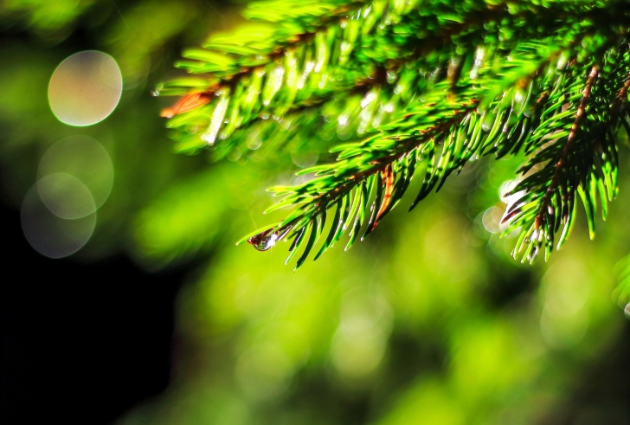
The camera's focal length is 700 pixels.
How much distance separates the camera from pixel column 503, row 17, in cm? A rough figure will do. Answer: 19 cm or so.
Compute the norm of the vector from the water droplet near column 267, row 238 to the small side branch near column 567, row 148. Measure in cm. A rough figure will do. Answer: They're about 8 cm apart.
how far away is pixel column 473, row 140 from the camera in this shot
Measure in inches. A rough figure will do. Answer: Estimated at 7 in.
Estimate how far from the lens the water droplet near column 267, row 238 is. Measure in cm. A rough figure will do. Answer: 17 cm, roughly.
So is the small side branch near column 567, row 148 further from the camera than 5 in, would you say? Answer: yes
